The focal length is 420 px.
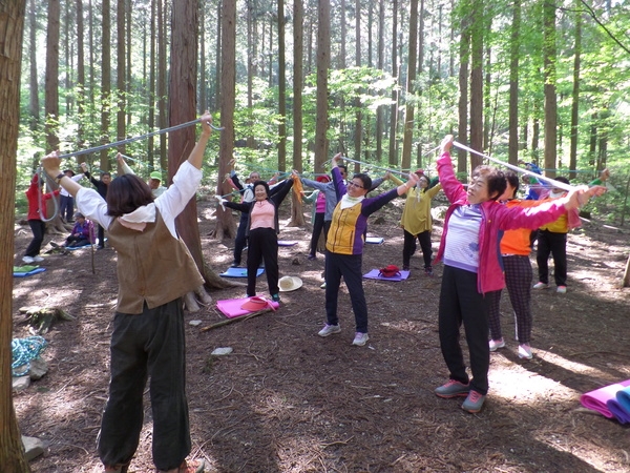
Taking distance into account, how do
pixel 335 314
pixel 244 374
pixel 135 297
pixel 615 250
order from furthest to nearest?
pixel 615 250 > pixel 335 314 > pixel 244 374 > pixel 135 297

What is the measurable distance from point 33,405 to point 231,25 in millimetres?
9324

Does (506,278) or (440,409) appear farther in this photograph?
(506,278)

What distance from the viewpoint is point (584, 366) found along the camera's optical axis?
4332 millimetres

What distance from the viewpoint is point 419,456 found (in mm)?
2908

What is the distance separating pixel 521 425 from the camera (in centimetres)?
327

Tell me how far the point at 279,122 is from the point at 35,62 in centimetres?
2023

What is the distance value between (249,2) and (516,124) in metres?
14.8

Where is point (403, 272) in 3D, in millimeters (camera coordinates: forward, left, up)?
(8164, -1737, -709)

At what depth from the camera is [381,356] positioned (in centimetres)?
454

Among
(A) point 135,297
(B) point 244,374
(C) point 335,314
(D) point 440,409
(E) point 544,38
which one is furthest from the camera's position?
(E) point 544,38

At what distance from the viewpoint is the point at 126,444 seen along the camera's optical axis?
2559 millimetres

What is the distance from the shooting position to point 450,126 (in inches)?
846

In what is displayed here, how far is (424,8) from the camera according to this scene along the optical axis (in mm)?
28047

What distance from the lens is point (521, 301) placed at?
4.43m

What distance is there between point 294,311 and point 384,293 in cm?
174

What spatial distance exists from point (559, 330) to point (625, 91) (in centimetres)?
882

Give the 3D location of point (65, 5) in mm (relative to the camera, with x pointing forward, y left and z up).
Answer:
(26219, 15683, 14494)

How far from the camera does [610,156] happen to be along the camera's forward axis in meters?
16.3

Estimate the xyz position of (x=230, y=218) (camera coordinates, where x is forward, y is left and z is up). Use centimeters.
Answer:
(1180, 239, 52)

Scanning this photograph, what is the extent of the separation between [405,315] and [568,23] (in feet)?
57.7

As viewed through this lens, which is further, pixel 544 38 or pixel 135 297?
pixel 544 38

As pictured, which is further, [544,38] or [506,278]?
[544,38]
